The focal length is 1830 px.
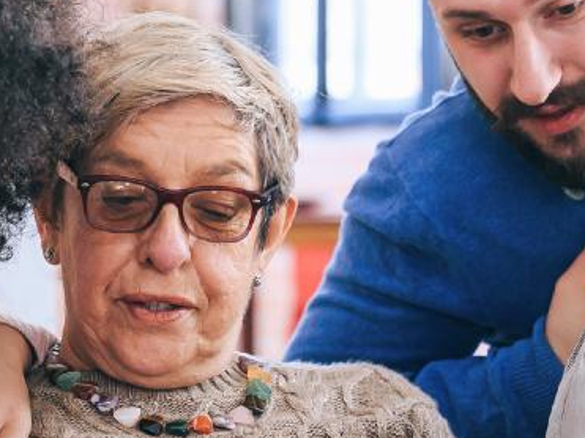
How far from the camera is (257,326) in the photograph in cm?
649

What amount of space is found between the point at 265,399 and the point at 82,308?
189mm

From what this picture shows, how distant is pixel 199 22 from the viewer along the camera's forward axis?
1.77m

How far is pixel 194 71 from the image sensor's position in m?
1.66

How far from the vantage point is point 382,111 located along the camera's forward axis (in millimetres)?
7078

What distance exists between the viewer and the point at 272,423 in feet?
5.56

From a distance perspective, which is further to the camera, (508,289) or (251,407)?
(508,289)

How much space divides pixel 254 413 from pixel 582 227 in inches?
21.4

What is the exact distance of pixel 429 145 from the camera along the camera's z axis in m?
2.17

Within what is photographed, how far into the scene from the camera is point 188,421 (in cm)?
166

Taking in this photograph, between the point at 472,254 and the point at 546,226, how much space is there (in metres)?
0.10

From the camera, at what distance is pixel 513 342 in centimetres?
219

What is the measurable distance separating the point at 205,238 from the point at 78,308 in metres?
0.14

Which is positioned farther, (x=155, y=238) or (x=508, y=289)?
(x=508, y=289)

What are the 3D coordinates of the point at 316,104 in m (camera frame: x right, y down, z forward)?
(0.09, -0.44, 7.09)

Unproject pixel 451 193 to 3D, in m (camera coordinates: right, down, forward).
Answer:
(0.18, -0.03, 2.11)

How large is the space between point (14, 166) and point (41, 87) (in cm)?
7

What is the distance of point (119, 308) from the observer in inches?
64.7

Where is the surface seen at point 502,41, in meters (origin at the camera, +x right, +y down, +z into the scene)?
(0.23, -0.19, 1.96)

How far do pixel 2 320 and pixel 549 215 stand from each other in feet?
2.17
